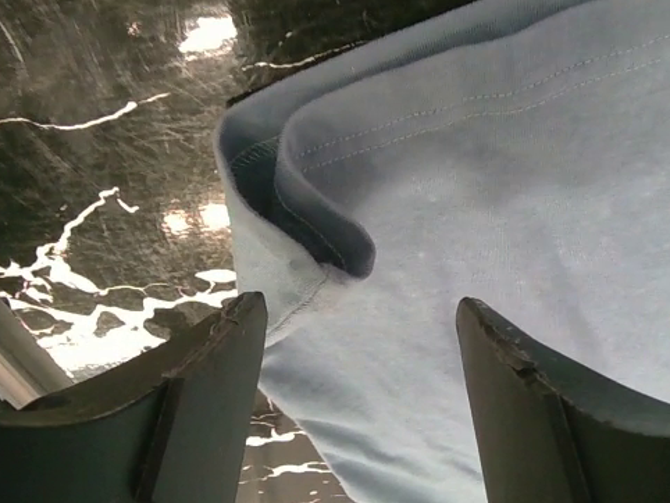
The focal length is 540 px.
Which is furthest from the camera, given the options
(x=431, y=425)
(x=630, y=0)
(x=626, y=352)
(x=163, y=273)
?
(x=431, y=425)

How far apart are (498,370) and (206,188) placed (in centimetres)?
10.8

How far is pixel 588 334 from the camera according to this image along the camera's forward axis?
21.9 centimetres

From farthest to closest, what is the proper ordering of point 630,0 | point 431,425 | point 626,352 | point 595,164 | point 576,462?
1. point 431,425
2. point 626,352
3. point 595,164
4. point 630,0
5. point 576,462

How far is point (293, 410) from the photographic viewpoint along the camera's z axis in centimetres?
25.5

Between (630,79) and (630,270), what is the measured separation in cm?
7.8

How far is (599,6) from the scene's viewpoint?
13.3cm

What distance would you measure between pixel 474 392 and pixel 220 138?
0.10 meters

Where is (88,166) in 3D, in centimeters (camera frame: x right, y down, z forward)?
(-7.5, -2.6, 16.8)

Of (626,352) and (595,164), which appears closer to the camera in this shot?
(595,164)

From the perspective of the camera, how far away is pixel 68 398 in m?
0.08

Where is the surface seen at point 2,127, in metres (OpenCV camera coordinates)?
(-0.096, -0.036, 0.160)

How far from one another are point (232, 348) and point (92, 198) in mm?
88

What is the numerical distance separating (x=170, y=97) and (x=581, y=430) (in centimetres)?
13.3

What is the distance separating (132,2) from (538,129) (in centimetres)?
11.6

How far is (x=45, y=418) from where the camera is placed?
0.07 m

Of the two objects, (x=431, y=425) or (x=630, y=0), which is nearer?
(x=630, y=0)

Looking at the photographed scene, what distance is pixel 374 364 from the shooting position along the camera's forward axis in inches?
9.15

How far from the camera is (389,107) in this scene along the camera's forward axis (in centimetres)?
15.1

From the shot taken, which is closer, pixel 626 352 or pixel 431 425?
pixel 626 352

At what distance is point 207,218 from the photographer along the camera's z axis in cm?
18.1

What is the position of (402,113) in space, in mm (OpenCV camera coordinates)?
(19, -39, 153)

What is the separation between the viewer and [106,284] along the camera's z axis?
202mm
